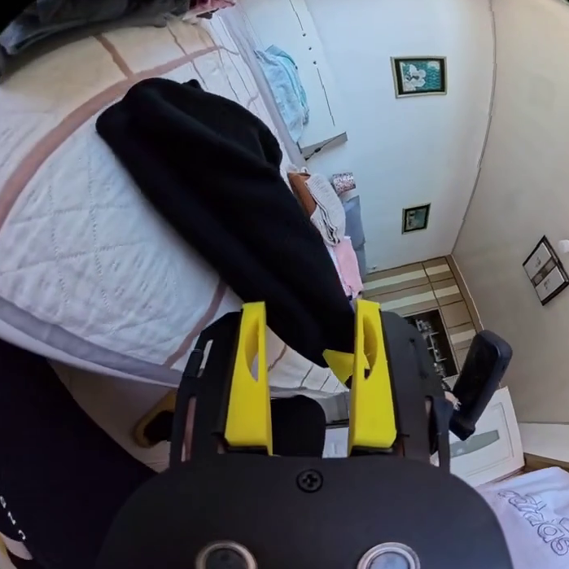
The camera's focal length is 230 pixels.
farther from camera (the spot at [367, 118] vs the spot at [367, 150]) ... spot at [367, 150]
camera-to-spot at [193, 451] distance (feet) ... 0.2
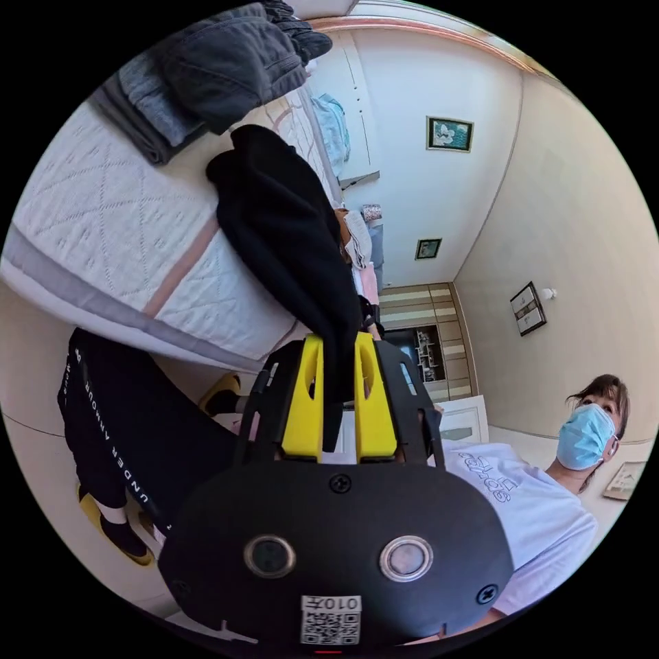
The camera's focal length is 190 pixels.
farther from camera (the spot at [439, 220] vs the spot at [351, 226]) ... spot at [439, 220]
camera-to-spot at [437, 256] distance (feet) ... 10.3
